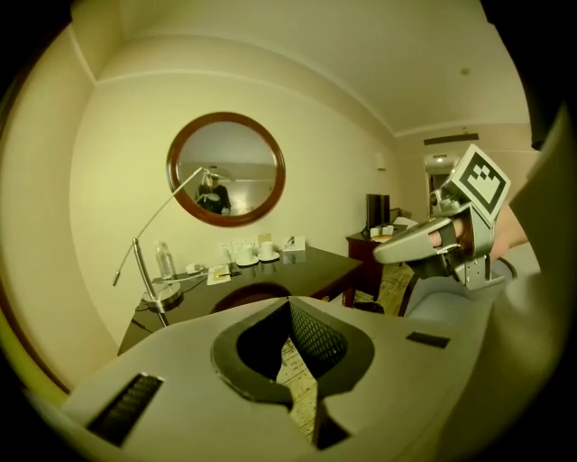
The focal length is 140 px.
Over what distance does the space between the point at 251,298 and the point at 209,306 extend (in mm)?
169

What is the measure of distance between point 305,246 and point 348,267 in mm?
441

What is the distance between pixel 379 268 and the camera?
1224 millimetres

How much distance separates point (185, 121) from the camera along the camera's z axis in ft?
2.009

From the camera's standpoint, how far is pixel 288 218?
107.3 centimetres

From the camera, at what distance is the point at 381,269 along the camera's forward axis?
1201 millimetres

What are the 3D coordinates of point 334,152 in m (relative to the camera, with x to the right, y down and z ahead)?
(0.531, -0.825, 1.295)

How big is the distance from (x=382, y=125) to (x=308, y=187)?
2.687m

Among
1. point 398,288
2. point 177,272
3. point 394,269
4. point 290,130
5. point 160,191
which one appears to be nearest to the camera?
point 160,191

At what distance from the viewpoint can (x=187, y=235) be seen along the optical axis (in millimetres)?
718

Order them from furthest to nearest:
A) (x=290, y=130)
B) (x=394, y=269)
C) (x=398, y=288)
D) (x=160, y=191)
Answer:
(x=394, y=269) > (x=398, y=288) > (x=290, y=130) > (x=160, y=191)

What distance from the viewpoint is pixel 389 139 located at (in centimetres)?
226.0

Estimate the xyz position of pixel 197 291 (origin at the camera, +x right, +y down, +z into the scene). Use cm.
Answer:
(-39.3, 28.1, 53.4)

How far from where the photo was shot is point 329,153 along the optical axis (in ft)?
4.127

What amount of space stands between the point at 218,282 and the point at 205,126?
95.1 centimetres

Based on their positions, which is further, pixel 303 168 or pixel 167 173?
pixel 303 168

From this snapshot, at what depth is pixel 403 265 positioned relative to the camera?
70.48 inches

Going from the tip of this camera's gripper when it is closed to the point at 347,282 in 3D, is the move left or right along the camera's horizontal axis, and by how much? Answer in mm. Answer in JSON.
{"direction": "right", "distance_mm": 320}

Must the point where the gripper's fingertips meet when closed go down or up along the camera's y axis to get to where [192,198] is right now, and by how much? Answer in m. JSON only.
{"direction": "up", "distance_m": 0.245}

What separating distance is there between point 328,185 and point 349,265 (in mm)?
867

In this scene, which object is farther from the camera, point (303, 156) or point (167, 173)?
point (303, 156)

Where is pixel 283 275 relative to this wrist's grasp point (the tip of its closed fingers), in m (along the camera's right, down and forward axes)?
(-0.011, 0.175, 0.558)

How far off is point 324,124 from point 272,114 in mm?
609

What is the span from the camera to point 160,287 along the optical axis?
0.477m

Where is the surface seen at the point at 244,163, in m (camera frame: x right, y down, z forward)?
(-0.266, -0.452, 0.855)

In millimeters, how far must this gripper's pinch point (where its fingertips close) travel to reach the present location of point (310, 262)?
725

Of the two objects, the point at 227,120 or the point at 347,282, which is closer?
the point at 347,282
